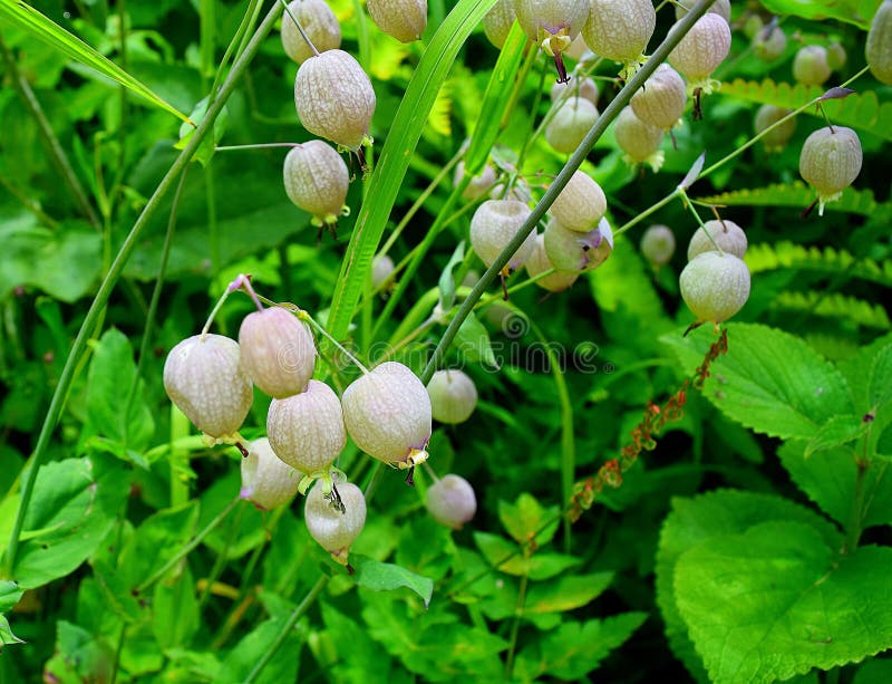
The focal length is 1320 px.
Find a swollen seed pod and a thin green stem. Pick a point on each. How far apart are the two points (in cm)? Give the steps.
Swollen seed pod: at (210, 385), depth: about 17.2 cm
Thin green stem: at (287, 628), depth: about 20.6 cm
Difference across the image: about 4.0 cm
Depth difference = 20.6 - 17.2 = 3.4 cm
Total distance = sqrt(difference across the image^2 + depth difference^2) = sqrt(4.0^2 + 3.4^2) = 5.2 cm
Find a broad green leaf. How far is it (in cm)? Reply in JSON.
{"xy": [705, 528], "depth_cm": 26.0}
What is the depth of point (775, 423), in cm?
23.6
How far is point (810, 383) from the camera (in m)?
0.24
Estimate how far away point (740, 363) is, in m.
0.25
